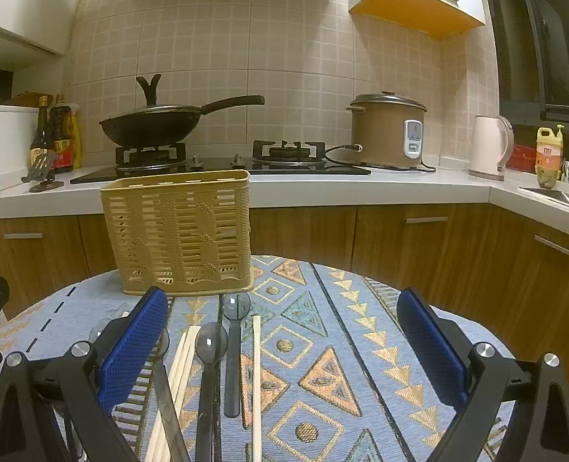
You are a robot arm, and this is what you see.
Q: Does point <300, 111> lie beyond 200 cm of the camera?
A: no
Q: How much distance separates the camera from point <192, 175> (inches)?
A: approx. 14.2 in
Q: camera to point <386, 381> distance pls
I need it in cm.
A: approx. 21.2 cm
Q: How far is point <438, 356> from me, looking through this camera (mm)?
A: approx. 72 mm
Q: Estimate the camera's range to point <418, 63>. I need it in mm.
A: approx. 1067 mm
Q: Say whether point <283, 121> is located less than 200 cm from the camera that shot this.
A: yes
